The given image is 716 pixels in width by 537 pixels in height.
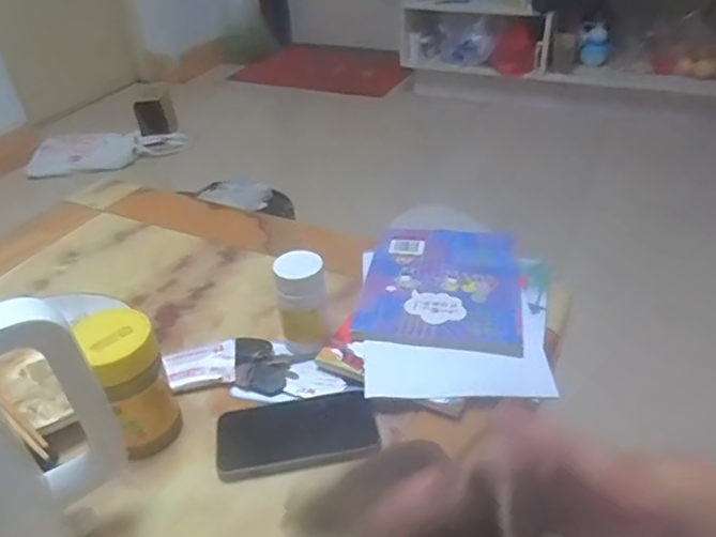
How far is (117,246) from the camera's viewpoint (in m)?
0.848

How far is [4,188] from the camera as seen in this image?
2.072 m

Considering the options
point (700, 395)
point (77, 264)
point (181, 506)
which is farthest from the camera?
point (700, 395)

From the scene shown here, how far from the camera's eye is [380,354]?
0.610m

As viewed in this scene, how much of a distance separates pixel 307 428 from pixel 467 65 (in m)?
2.151

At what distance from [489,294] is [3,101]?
2.048 metres

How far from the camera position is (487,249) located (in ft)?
2.467

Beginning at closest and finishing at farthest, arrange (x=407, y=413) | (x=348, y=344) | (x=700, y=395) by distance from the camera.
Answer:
(x=407, y=413)
(x=348, y=344)
(x=700, y=395)

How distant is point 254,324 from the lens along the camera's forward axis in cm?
70.0

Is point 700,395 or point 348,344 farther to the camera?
point 700,395

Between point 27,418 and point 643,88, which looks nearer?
point 27,418

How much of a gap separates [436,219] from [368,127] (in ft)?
3.178

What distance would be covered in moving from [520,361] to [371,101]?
6.304 ft

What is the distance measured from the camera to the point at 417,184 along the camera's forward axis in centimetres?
235.2

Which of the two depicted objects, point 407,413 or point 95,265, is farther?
point 95,265

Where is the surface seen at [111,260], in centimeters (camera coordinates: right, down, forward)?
(-34.1, -1.1, 82.6)

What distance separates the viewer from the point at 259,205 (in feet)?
4.548

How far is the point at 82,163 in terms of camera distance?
210.6 cm

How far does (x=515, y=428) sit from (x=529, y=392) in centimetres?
3.7

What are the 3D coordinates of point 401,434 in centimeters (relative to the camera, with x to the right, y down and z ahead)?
(4.1, 15.7, 56.3)

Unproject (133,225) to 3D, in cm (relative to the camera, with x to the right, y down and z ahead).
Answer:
(-32.9, -6.3, 87.3)

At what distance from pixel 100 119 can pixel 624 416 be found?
6.710ft

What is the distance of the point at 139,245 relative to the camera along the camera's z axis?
847 mm
